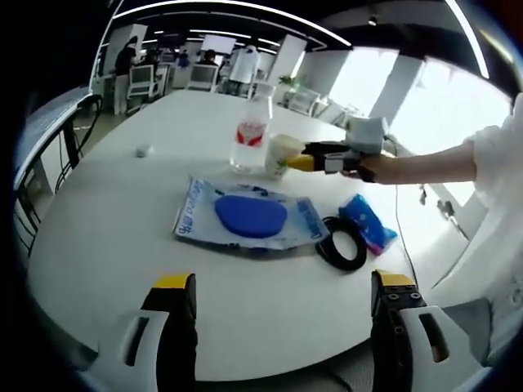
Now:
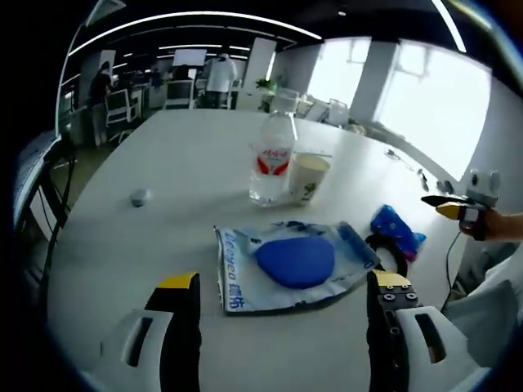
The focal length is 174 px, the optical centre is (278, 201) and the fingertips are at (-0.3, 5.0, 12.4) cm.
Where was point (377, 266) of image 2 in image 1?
[326, 240]
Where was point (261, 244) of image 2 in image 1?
[223, 196]
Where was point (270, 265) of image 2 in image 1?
[223, 211]
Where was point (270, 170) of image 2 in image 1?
[245, 140]
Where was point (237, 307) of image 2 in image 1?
[184, 233]
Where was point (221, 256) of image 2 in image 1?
[186, 194]
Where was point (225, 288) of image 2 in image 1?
[180, 217]
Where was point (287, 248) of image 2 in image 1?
[243, 204]
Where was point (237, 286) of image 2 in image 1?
[190, 219]
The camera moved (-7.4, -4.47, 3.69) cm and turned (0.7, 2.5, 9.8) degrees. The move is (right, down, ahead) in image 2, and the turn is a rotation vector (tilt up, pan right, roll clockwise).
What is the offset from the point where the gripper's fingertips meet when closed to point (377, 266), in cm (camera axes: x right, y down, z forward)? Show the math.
Match in image 1: (326, 240)
Lens distortion: too large to triangulate
Depth by eye ~ 22.1 cm
Right of the camera ~ 15.1 cm
Down from the camera ~ 10.0 cm
Offset = (right, down, depth) - fingertips = (15.1, 10.0, 22.1) - (-0.3, 5.0, 12.4) = (15.4, 5.0, 9.7) cm
Between the fingers? no
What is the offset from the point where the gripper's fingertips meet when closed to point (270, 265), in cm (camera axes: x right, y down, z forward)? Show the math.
Match in image 1: (223, 211)
Lens distortion: small
With the camera's turn undone = (223, 211) rotated by (-0.7, -2.5, -9.8) degrees = (217, 223)
Disparity in x = 217 - 270 = -53 px
Pixels from centre = 217 - 278 = -61 px
Depth = (focal length * move right - pixels from centre * move ahead) / disparity = (174 * (-7.4) - (-61) * 3.69) / (-53) = (-1287.6 - (-225.09)) / (-53) = -1062.51 / (-53) = 20.0 cm
Right of the camera ~ -1.0 cm
Down from the camera ~ 7.7 cm
Offset = (right, down, depth) - fingertips = (-1.0, 7.7, 20.0) - (-0.3, 5.0, 12.4) = (-0.7, 2.7, 7.6) cm
Between the fingers? no
